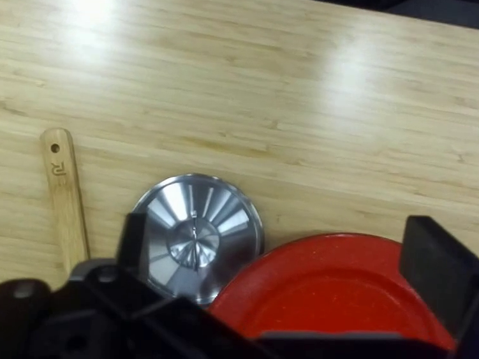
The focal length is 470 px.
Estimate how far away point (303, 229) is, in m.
0.409
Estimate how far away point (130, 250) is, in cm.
13.0
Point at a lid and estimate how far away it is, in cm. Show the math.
Location: (198, 238)
Endpoints: (148, 191), (232, 277)
Size in pixels = √((232 - 148)² + (277 - 191)²) = 120 px
Physical size ≈ 10.5 cm
Distance = focal length · physical size / size in pixels = 470 · 10.5 / 120 = 41.1 cm
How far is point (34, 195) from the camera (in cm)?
41.3
